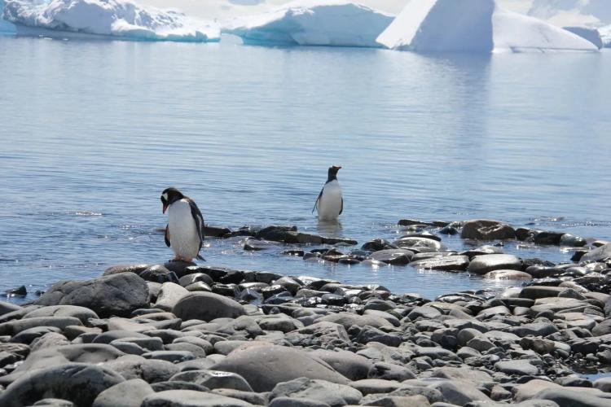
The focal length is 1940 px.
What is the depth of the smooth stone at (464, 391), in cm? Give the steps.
Endpoints: (431, 385), (490, 399)
Physical size ≈ 31.1 cm
Size in pixels = √((490 - 431)² + (399 - 385)²) = 61 px
Distance = focal length × physical size / size in pixels = 1940 × 31.1 / 61 = 989.1 cm
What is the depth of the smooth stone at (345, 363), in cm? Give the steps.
Endpoints: (312, 350), (367, 377)
Physical size ≈ 34.0 cm
Size in pixels = √((367 - 312)² + (377 - 350)²) = 61 px
Distance = focal length × physical size / size in pixels = 1940 × 34.0 / 61 = 1081.3 cm
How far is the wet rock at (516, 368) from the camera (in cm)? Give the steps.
Endpoints: (494, 367), (537, 367)
Physical size ≈ 25.8 cm
Size in pixels = 537 - 494 = 43 px
Distance = focal length × physical size / size in pixels = 1940 × 25.8 / 43 = 1164.0 cm
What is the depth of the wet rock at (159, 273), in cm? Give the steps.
Endpoints: (140, 274), (178, 280)
Physical size ≈ 33.8 cm
Size in pixels = √((178 - 140)² + (280 - 274)²) = 38 px
Distance = focal length × physical size / size in pixels = 1940 × 33.8 / 38 = 1725.6 cm
